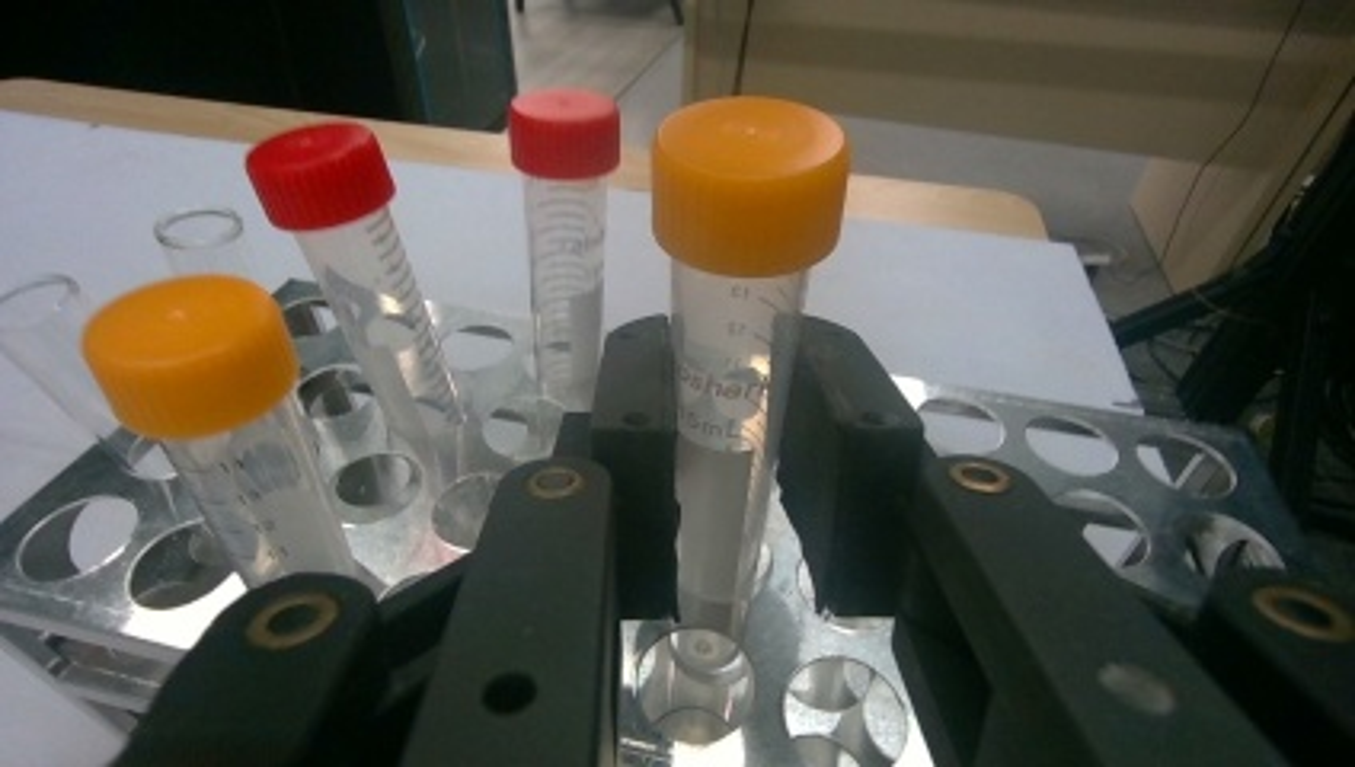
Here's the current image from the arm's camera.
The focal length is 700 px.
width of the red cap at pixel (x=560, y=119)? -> About 20 mm
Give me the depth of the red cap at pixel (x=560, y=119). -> About 125 mm
